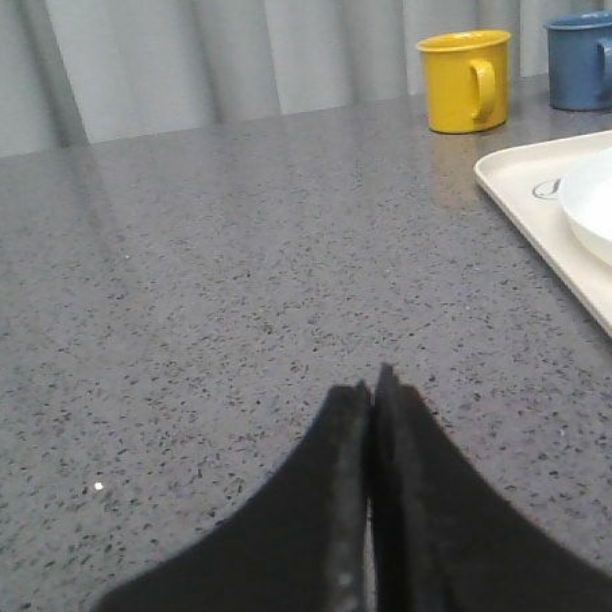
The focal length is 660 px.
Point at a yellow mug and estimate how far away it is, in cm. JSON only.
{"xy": [463, 62], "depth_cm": 50.5}
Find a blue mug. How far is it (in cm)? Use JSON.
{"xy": [592, 43], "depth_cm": 51.8}
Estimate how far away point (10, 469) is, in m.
0.233
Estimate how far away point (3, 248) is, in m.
0.432
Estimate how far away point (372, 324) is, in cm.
28.8
